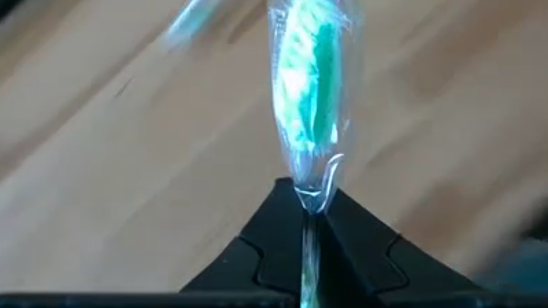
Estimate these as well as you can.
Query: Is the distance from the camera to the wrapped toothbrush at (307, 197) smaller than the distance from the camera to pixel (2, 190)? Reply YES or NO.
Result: YES
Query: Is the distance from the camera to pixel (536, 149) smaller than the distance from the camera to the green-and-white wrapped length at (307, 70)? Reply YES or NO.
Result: NO
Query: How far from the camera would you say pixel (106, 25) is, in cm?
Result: ~35.2 centimetres
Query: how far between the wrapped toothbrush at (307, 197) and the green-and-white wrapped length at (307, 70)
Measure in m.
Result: ~0.028 metres
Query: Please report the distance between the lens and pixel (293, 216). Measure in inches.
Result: ~3.3 inches
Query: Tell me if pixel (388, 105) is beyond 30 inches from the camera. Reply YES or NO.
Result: NO
